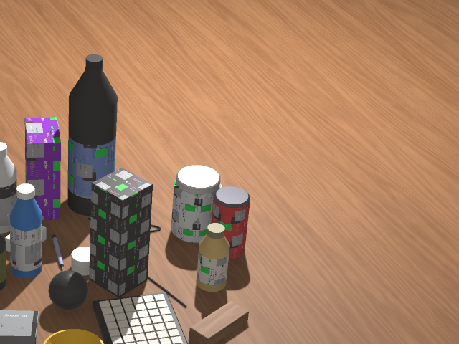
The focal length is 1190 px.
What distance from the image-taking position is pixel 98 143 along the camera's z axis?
7.136 ft

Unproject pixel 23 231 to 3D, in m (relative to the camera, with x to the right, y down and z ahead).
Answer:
(-0.350, 0.102, 2.027)

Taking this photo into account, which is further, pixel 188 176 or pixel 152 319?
pixel 188 176

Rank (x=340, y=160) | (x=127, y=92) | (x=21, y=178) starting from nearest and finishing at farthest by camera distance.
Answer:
(x=21, y=178) < (x=340, y=160) < (x=127, y=92)

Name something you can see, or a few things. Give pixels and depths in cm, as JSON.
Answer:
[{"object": "jar", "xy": [193, 202], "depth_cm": 215.4}, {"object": "ball", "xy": [68, 290], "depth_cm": 197.4}]

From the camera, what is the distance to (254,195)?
2364 mm

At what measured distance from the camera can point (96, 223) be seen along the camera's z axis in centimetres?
201.5

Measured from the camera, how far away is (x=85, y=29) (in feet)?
9.635

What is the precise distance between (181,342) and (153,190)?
1.567 ft

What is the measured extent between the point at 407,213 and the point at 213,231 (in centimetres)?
49.2

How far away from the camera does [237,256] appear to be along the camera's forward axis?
7.126 feet

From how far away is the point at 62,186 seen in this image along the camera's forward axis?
7.656 ft

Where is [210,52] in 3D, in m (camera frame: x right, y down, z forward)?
(-0.046, -0.288, 2.883)

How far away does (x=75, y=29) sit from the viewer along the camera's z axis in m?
2.932

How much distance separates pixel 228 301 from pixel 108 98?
42.3 centimetres

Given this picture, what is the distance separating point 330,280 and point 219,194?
9.96 inches

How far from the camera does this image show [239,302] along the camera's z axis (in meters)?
2.070
